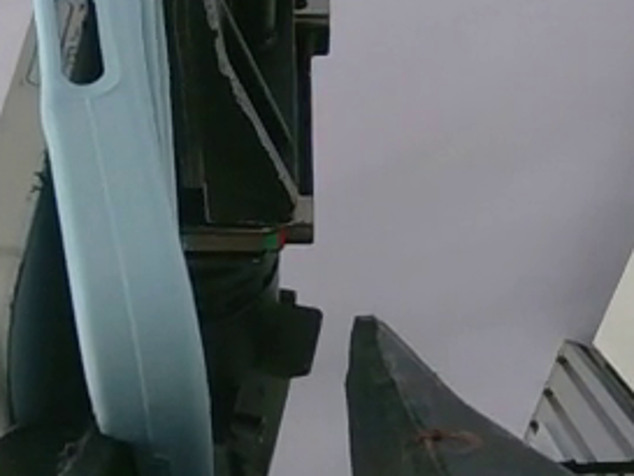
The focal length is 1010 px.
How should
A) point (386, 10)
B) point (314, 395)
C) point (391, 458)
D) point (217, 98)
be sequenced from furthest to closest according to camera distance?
point (314, 395) → point (386, 10) → point (217, 98) → point (391, 458)

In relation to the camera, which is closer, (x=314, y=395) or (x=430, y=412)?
(x=430, y=412)

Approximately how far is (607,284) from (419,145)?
18.5cm

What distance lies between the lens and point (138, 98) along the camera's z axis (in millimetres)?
107

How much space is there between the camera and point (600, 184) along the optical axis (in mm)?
765

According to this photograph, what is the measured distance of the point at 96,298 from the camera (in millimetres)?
102

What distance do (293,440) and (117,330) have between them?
74.9 cm

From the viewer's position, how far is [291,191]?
9.80 inches

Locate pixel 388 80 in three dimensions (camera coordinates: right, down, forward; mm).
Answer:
(52, -117, 743)

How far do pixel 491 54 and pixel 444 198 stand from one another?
11.3 centimetres

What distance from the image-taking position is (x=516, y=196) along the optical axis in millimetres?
767

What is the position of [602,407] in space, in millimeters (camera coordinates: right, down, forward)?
(196, 117, 701)

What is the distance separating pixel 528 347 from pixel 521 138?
16.8 cm

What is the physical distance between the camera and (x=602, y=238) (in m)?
0.777

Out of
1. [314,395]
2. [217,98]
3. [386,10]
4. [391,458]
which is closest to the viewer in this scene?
[391,458]

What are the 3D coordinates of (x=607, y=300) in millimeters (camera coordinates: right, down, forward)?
(226, 49, 793)

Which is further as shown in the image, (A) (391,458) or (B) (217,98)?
(B) (217,98)

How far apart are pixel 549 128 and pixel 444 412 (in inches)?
26.57

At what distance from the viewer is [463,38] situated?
73.5 cm

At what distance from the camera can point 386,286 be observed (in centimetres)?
78.8

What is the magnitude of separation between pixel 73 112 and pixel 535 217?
27.32 inches

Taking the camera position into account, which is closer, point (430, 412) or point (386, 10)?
point (430, 412)

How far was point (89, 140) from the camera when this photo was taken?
105mm
